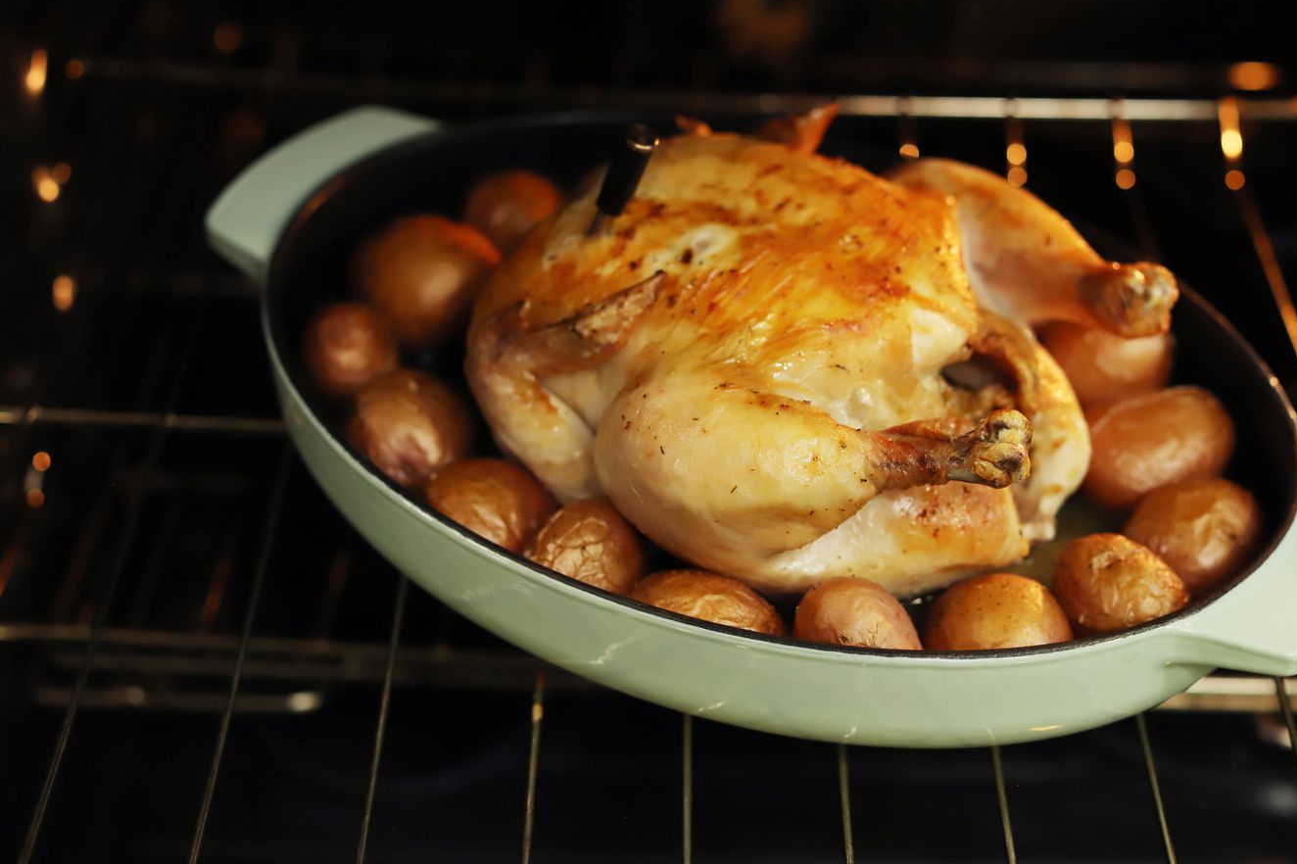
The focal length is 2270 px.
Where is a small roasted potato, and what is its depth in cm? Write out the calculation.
Location: (710, 600)
Endpoints: (638, 582), (785, 623)
Size in pixels = √((785 − 638)² + (623 − 582)²) = 153 px
Real size ≈ 4.9 cm
Depth = focal length × real size / size in pixels = 2270 × 4.9 / 153 = 72.7 cm
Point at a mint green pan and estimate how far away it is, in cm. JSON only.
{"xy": [737, 663], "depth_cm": 68.6}
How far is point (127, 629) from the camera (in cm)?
85.9
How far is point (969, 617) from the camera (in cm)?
73.7
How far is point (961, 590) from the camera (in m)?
0.752
